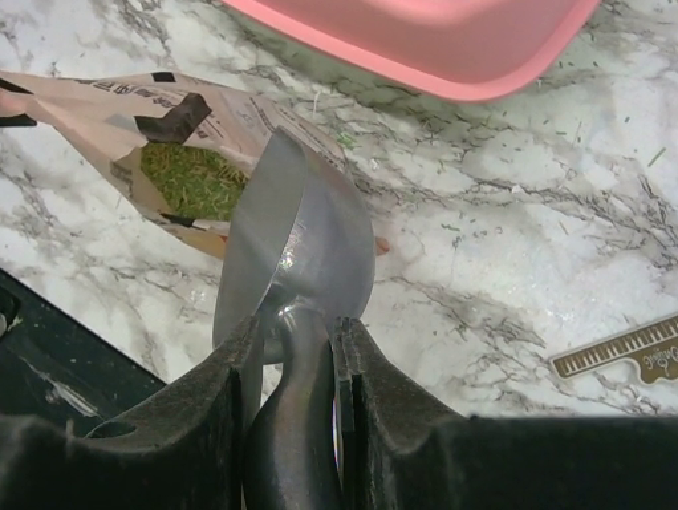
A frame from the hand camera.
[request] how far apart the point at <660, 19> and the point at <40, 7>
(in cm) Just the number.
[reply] 59.9
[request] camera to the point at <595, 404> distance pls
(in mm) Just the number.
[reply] 417
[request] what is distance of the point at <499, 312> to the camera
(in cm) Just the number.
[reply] 43.6
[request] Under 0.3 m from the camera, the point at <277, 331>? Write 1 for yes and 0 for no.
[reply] 1
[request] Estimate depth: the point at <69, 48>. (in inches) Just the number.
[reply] 21.3
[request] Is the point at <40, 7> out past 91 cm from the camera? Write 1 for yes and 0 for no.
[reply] 0
